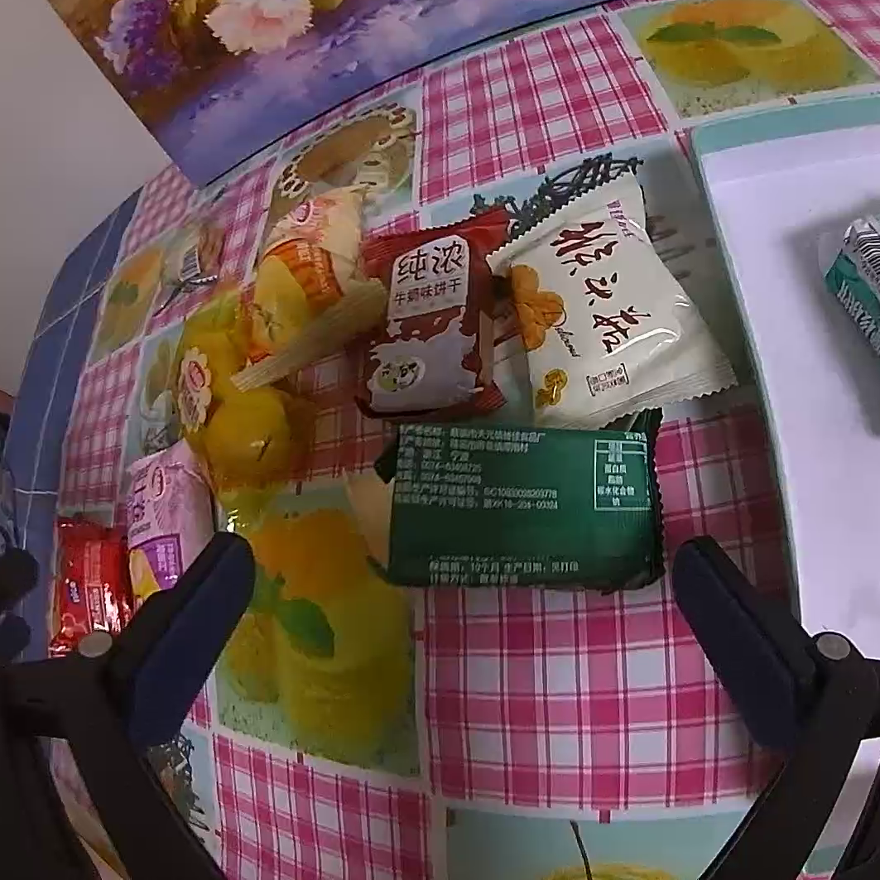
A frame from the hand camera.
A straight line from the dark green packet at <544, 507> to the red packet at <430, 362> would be 67mm long.
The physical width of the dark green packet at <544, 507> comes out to 40mm.
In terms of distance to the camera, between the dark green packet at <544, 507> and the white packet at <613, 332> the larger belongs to the white packet.
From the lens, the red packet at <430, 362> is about 169mm away.
